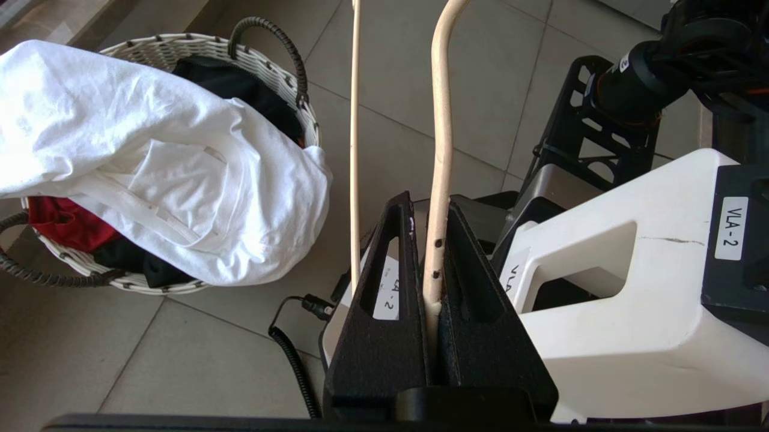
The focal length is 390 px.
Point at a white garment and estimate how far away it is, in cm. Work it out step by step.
Pixel: (164, 155)
Opposite edges: (123, 234), (186, 80)
Size in the image = √((186 − 123)² + (234 − 80)²) = 166 px
Real size ≈ 19.4 cm
Depth = focal length × real size / size in the image = 390 × 19.4 / 166 = 45.6 cm
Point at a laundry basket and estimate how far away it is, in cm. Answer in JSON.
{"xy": [156, 51], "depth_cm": 55.5}
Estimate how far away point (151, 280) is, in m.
0.45
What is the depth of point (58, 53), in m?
0.40
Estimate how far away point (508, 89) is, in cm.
114.0
